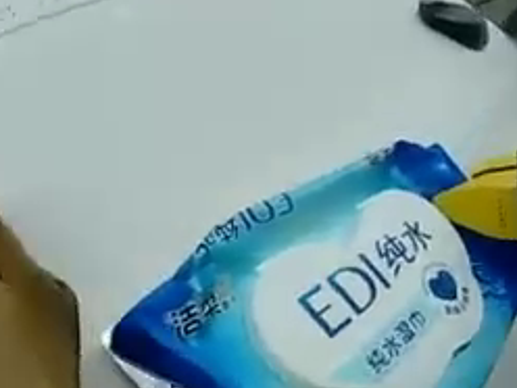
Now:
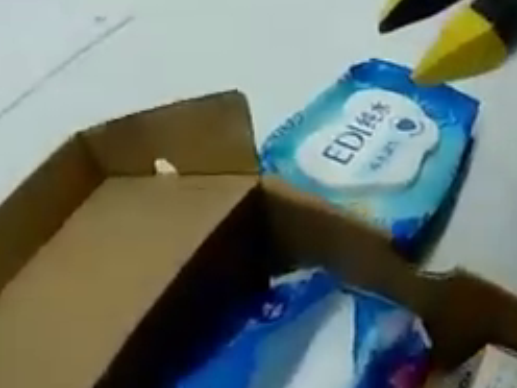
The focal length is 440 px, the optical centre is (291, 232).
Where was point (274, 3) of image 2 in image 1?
[295, 36]
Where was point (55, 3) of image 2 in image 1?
out of view
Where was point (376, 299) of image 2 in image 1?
out of view
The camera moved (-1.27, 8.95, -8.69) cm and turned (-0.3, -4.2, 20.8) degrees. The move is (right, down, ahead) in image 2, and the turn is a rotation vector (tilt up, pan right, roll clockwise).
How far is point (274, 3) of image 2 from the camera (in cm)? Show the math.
Same point in image 1: (295, 36)
Lens distortion: too large to triangulate
Depth ~ 45.2 cm
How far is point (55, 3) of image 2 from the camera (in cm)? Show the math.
Same point in image 1: out of view, so can't triangulate
Depth ~ 47.8 cm
